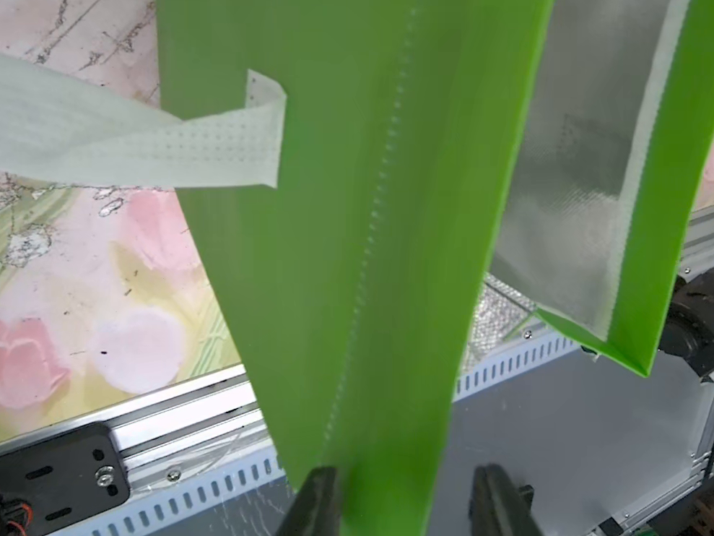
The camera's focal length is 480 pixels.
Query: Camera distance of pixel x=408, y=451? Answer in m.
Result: Pixel x=408, y=451 sits about 0.096 m away.
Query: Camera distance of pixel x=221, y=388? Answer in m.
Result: Pixel x=221, y=388 sits about 0.410 m away.
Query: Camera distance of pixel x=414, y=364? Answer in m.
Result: Pixel x=414, y=364 sits about 0.092 m away.
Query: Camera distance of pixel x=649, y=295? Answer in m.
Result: Pixel x=649, y=295 sits about 0.195 m away.
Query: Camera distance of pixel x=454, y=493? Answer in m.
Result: Pixel x=454, y=493 sits about 0.595 m away.
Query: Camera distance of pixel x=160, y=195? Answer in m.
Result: Pixel x=160, y=195 sits about 0.324 m away.
